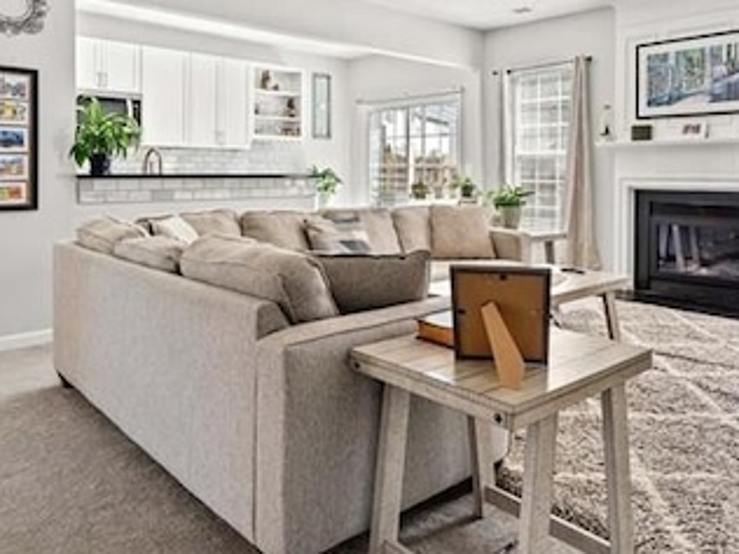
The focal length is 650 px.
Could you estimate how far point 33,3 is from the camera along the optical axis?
155 inches

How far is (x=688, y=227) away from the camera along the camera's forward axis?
5.08 m

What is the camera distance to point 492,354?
1.52 metres

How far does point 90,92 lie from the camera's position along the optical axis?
5.96m

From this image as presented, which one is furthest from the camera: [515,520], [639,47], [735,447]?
[639,47]

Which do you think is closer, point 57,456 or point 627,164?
point 57,456

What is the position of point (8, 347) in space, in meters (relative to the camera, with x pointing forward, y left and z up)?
(4.12, 2.11, -0.38)

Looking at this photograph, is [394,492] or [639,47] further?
[639,47]

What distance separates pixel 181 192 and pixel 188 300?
330 centimetres

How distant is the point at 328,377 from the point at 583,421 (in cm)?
147

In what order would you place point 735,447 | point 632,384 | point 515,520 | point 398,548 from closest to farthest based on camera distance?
point 398,548 → point 515,520 → point 735,447 → point 632,384

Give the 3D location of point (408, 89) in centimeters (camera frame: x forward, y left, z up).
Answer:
(741, -48, 223)

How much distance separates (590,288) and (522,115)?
3.42 metres

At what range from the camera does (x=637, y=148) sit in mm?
5257

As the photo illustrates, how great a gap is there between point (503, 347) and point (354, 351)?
44 cm

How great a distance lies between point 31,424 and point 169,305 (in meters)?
1.21

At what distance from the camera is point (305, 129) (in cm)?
772

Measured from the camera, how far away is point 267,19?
4.82 m

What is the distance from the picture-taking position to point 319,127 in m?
7.91

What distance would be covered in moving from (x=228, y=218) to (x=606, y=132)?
3.48m

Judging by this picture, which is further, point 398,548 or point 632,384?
point 632,384

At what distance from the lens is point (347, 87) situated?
8105 mm

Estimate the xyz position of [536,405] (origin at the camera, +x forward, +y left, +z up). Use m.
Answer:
(1.30, -0.34, -0.25)
